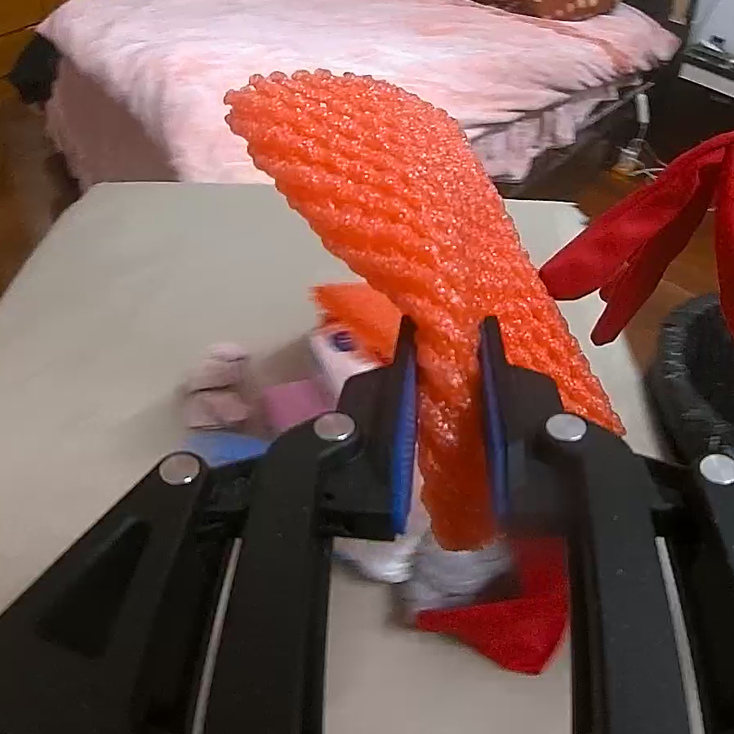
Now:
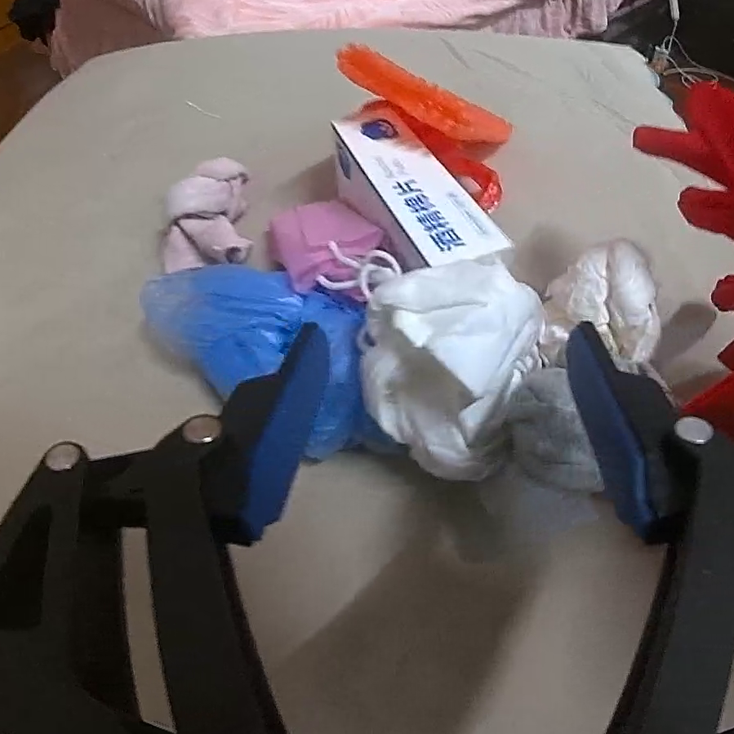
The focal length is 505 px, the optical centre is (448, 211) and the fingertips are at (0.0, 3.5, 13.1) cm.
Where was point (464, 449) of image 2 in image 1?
[400, 571]
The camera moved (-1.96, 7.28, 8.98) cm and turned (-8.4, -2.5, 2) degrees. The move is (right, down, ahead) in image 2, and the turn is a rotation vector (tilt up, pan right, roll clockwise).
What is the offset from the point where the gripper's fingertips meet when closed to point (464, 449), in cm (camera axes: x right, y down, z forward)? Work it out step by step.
In image 1: (400, 571)
Lens distortion: too large to triangulate
Depth ≈ 12.7 cm
Right of the camera ≈ 0.4 cm
Down from the camera ≈ 6.5 cm
From the fingertips = (right, down, depth) - fingertips = (0.4, 6.5, 12.7) - (0.0, 3.5, 13.1) = (0.4, 3.0, -0.4) cm
Between the fingers? no
